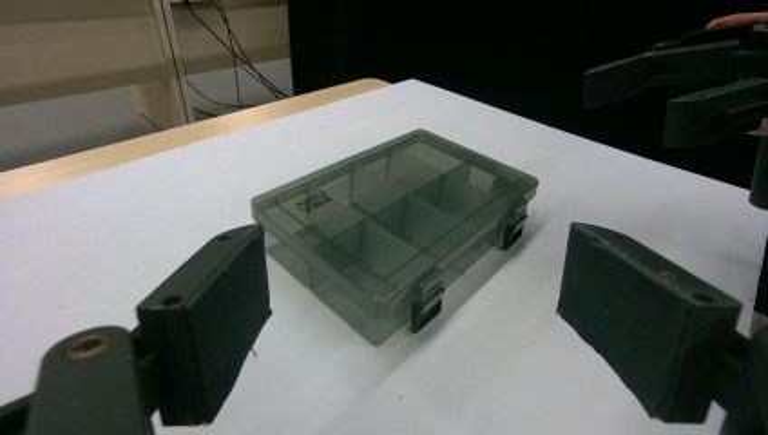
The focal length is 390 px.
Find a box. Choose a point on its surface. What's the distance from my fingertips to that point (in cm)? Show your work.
Where the fingertips would meet: pixel (419, 240), depth ~ 11.2 cm
Box: pixel (399, 225), depth ~ 31.7 cm
Ahead = object depth - fingertip depth = 31.7 - 11.2 = 20.5 cm
Right of the fingertips ~ 0.3 cm
Down from the fingertips ~ 0.1 cm
Straight-line distance = sqrt(ahead**2 + right**2 + down**2) = sqrt(20.5**2 + 0.3**2 + 0.1**2) = 20.5 cm
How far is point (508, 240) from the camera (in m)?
0.313
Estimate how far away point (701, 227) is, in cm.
37.6
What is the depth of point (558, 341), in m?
0.256
